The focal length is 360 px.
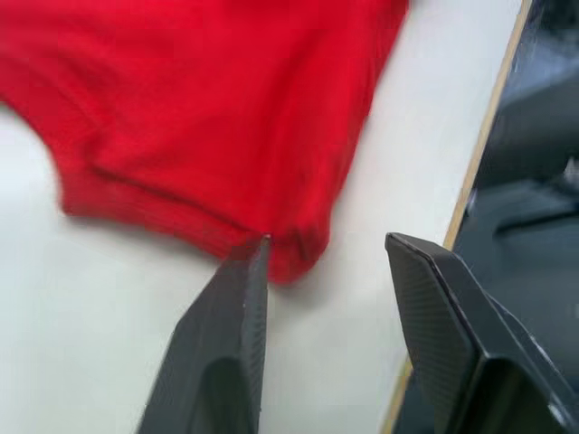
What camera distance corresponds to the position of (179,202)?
11.0cm

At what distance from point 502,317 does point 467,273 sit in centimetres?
1.0

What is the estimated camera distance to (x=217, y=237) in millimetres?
106

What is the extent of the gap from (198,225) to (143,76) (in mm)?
65

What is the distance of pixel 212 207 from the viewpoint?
108 millimetres

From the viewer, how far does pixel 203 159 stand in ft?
0.38

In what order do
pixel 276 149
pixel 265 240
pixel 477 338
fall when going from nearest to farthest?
pixel 477 338 → pixel 265 240 → pixel 276 149

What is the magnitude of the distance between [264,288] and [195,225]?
0.115ft

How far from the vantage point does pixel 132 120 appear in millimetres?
120

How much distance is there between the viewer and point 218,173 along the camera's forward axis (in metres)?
0.12

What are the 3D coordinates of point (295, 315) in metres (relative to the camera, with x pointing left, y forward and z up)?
(-0.002, 0.108, -0.030)

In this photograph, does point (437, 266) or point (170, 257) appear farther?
point (170, 257)

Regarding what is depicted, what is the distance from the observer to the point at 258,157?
12.0 cm

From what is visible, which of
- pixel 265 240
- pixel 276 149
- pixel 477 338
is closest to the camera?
pixel 477 338

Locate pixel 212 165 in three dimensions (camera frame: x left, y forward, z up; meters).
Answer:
(0.025, 0.116, 0.016)

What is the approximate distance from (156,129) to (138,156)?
13mm

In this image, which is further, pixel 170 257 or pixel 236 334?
pixel 170 257

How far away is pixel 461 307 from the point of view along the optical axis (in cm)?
6.1

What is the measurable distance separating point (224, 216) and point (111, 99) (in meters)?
0.06

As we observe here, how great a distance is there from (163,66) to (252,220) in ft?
0.24

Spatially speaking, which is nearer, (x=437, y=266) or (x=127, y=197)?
(x=437, y=266)

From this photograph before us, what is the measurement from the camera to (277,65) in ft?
0.47

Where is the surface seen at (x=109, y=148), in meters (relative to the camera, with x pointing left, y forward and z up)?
(0.057, 0.113, 0.022)
